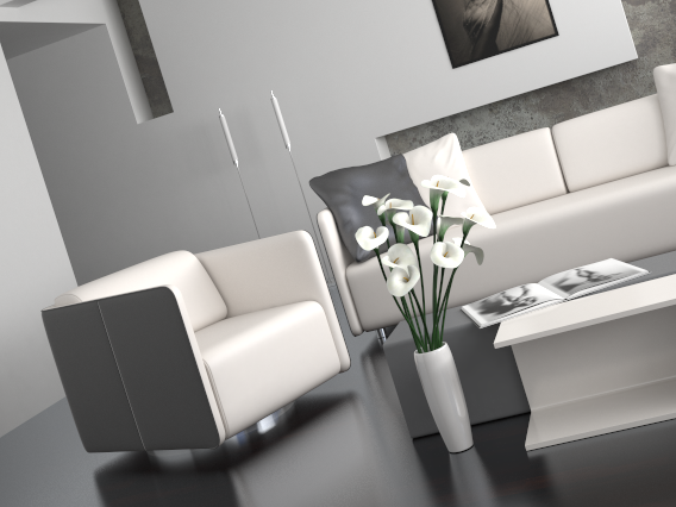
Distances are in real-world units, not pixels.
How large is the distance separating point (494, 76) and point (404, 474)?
172 inches

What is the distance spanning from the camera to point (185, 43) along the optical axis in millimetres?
7544

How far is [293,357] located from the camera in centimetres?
411

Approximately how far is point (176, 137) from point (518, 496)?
216 inches

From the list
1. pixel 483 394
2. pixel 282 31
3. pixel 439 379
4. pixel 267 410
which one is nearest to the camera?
pixel 439 379

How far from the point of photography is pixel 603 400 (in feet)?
10.2

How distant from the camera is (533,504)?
2598 millimetres

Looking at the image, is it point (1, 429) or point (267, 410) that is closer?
point (267, 410)

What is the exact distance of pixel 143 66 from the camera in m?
7.97

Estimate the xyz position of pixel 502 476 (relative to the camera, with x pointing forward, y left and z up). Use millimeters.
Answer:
(2833, -438, -587)

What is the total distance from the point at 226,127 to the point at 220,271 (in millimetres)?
2909

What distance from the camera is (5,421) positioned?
5650 mm

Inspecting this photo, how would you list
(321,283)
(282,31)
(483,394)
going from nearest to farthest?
1. (483,394)
2. (321,283)
3. (282,31)

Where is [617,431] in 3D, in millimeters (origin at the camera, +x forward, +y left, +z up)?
(2885, -758, -480)

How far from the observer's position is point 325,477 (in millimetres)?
3289

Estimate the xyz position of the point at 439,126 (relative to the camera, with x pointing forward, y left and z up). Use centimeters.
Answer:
(743, -73, 91)

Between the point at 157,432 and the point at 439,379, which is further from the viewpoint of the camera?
the point at 157,432

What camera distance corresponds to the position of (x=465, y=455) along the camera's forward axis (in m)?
3.08

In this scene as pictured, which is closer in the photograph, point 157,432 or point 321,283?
point 157,432

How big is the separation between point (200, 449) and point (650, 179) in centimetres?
226

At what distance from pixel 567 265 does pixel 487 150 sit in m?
0.91

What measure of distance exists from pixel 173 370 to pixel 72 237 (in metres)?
4.53

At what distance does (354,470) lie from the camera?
3.27 metres
